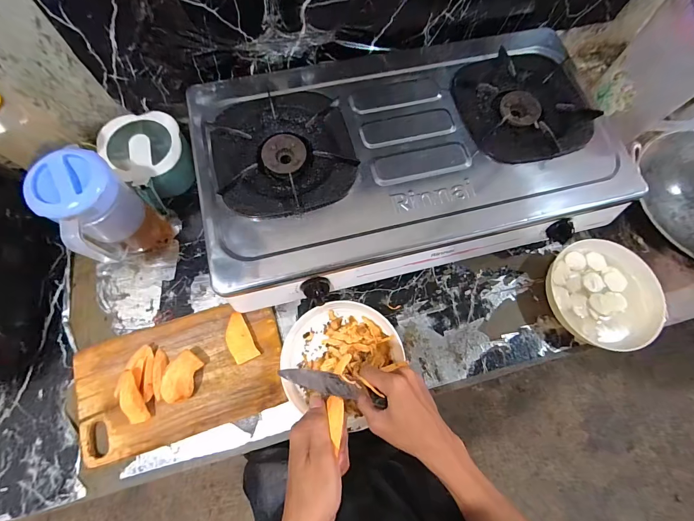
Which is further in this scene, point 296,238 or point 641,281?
point 641,281

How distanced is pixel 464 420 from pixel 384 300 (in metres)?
0.91

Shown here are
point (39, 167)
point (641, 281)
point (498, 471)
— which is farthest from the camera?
point (498, 471)

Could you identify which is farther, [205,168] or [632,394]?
[632,394]

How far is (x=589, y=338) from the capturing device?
1.811 ft

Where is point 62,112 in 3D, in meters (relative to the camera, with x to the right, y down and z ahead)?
(-0.484, -0.252, 0.558)

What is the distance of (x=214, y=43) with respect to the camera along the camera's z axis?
524mm

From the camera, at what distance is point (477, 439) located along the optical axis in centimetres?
121.5

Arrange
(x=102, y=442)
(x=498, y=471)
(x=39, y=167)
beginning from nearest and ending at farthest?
(x=39, y=167), (x=102, y=442), (x=498, y=471)

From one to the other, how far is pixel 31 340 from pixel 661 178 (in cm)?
115.3

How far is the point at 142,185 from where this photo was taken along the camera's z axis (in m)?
0.54

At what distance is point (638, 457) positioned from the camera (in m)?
1.20

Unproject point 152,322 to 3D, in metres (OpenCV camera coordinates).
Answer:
(-0.327, 0.104, 0.554)

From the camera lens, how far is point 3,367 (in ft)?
1.64

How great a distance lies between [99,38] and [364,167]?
0.42 meters

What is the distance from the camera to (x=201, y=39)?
1.684 feet

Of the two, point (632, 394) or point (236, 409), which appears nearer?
point (236, 409)

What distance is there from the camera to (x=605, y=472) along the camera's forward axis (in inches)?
47.13

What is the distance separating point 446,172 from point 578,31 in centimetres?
47.1

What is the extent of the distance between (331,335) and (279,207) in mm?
228

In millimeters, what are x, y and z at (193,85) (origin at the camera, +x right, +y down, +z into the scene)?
(-266, -303, 570)

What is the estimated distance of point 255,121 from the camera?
0.54 m

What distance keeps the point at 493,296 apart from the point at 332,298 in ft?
0.94
